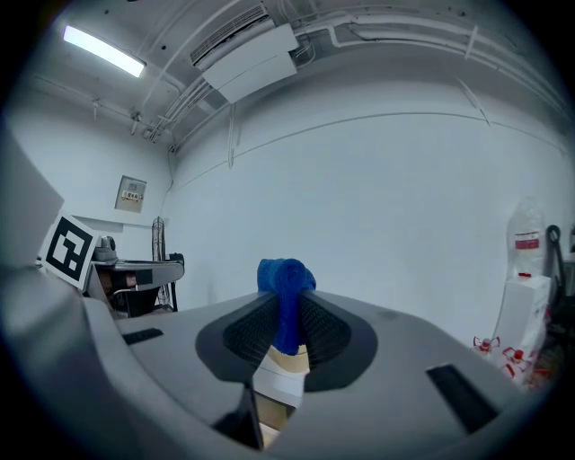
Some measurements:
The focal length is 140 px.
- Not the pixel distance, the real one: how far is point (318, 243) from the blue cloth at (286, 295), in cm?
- 79.9 centimeters
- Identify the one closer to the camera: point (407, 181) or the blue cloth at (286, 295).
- The blue cloth at (286, 295)
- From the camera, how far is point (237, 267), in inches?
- 45.1 inches
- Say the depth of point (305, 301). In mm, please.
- 94 millimeters
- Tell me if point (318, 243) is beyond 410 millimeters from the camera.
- Yes
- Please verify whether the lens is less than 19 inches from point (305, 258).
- No
